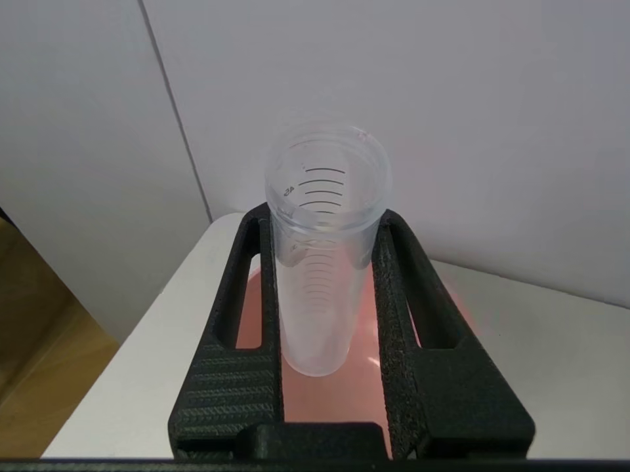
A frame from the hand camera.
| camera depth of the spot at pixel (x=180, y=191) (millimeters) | 428 |
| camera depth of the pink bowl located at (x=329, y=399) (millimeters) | 289 |
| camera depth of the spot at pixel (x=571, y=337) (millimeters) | 321 |
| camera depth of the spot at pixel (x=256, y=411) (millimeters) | 68 |
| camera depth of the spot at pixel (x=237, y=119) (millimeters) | 330 |
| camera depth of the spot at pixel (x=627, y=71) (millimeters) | 222 |
